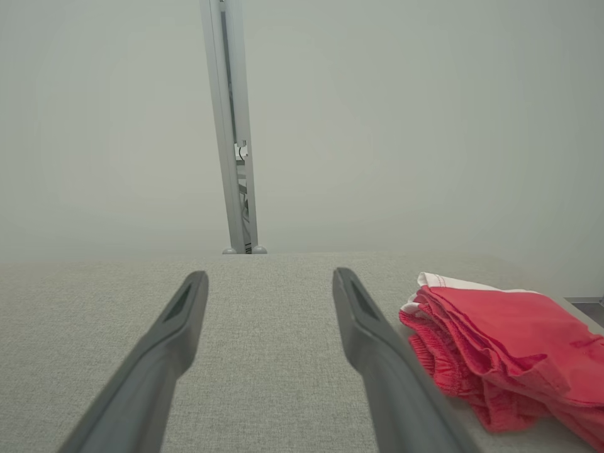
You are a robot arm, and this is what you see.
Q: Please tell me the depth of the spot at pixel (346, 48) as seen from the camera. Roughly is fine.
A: 0.62 m
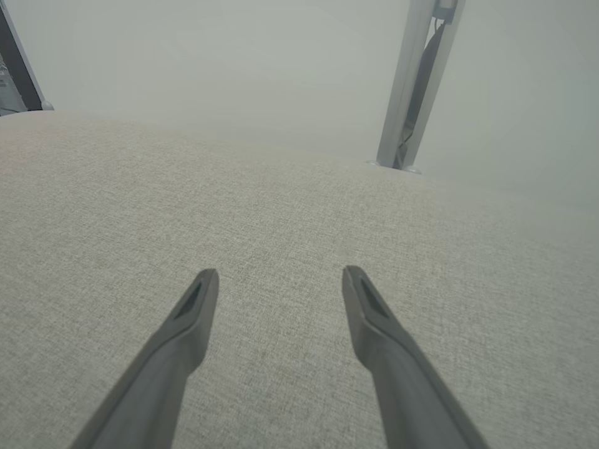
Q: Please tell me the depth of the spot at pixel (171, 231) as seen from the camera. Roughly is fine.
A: 0.21 m
